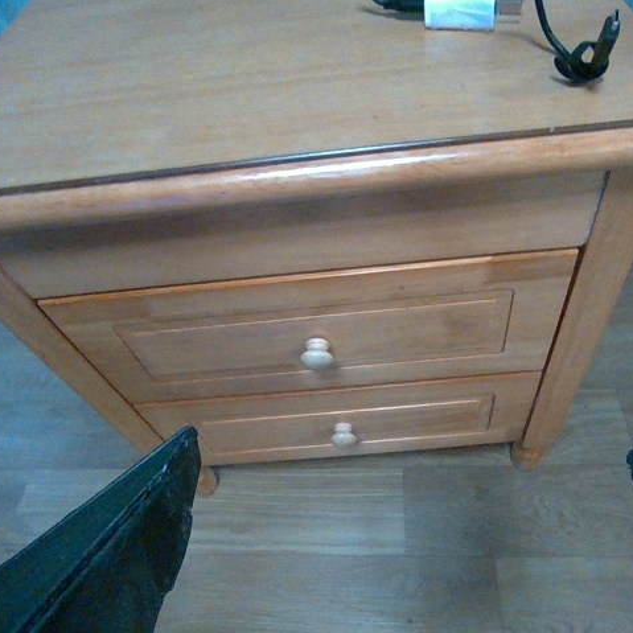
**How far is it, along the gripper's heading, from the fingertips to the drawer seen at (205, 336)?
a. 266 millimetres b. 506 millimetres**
a

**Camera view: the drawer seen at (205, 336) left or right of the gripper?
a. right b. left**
b

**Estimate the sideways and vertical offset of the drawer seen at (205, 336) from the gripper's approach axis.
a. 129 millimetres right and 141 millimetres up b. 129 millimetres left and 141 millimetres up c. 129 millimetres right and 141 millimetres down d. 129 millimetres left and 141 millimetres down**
d

